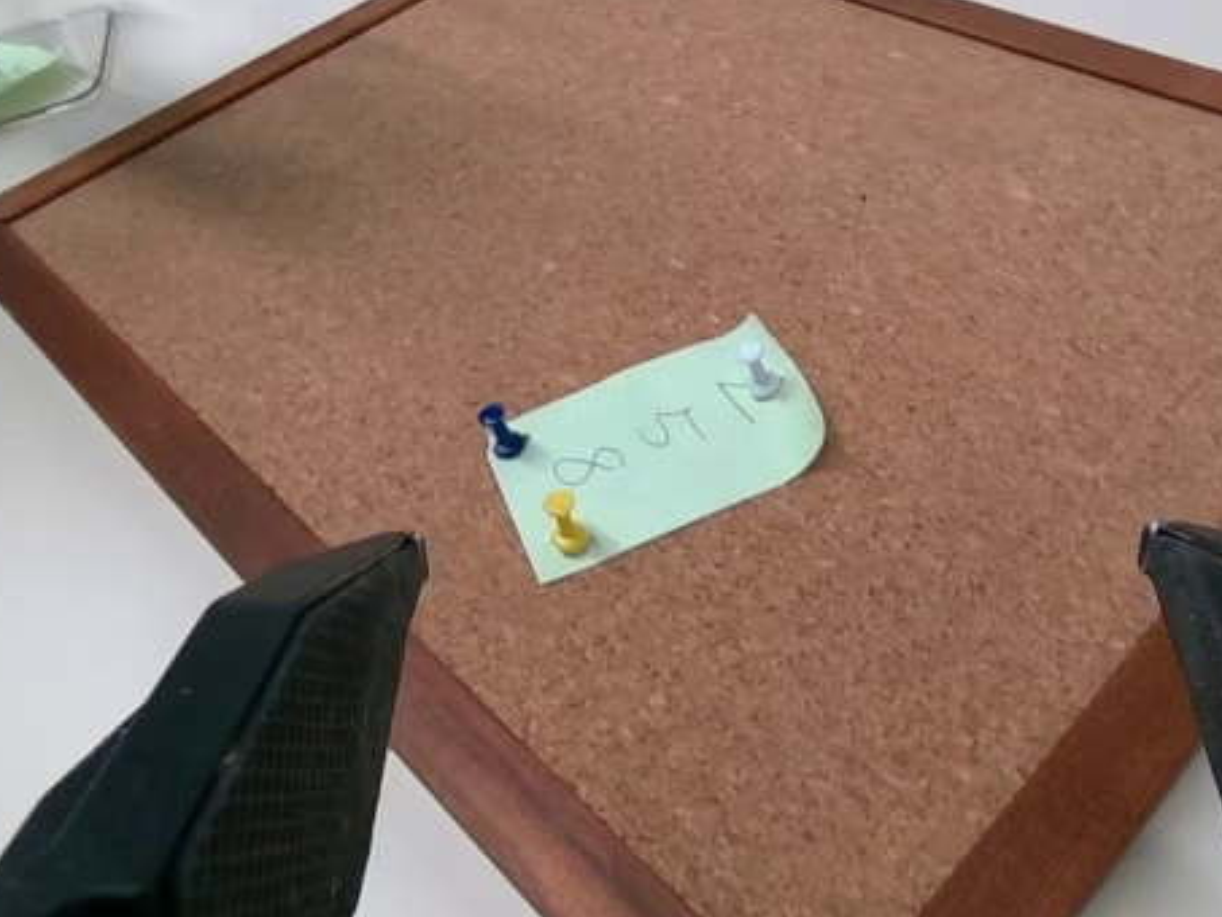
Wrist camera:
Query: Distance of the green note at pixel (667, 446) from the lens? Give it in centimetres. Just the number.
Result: 24.7
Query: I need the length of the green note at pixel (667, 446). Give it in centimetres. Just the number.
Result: 7.5
